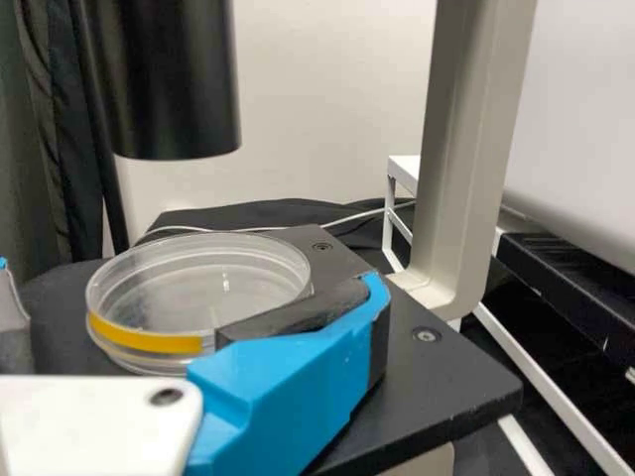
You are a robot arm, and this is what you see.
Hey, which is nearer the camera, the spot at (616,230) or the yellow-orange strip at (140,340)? The yellow-orange strip at (140,340) is the nearer one.
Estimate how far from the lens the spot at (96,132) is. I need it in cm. That's 75.3cm.
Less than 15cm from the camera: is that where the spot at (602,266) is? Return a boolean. False
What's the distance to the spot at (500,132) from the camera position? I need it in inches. I'd say 7.9in.
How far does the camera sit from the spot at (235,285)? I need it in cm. Its depth is about 17.9cm.
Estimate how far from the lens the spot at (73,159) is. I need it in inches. Looks like 30.2in.
